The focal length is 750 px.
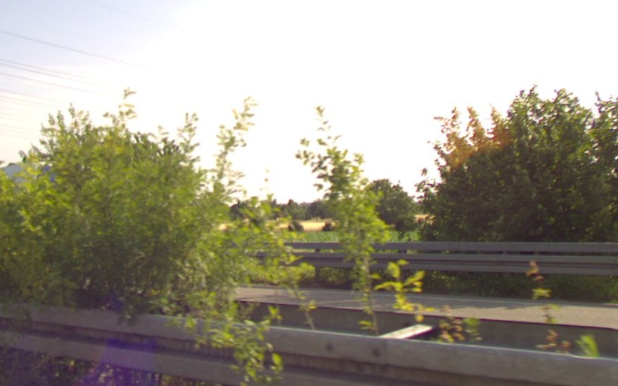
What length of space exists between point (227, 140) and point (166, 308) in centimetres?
767

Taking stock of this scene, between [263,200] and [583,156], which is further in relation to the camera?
[583,156]

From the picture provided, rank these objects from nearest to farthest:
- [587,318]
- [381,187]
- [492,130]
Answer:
[587,318]
[381,187]
[492,130]

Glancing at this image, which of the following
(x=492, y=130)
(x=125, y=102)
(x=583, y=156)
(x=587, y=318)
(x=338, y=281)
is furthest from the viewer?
(x=583, y=156)

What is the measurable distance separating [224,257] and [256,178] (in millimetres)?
14241

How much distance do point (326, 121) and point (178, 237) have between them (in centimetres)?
97

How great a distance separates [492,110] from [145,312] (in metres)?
9.65

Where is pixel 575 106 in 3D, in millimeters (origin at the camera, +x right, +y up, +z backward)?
(5245, 1663, -16011)

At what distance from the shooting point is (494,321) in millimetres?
3650

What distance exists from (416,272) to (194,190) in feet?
4.46

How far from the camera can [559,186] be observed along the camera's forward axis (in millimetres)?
15564

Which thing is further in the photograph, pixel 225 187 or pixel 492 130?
pixel 492 130

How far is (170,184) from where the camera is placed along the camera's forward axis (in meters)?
4.11

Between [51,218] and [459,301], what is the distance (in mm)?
2309

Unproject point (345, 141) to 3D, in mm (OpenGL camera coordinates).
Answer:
(183, 266, -4111)

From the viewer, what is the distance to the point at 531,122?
15.9m

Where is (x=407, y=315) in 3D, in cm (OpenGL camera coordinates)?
(48, -60, -384)

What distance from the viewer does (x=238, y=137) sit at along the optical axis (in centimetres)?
401

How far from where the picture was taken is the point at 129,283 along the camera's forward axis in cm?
391

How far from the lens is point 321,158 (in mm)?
3979

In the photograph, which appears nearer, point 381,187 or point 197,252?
point 197,252

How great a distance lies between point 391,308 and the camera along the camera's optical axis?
3.77m

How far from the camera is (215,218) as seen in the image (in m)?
3.75
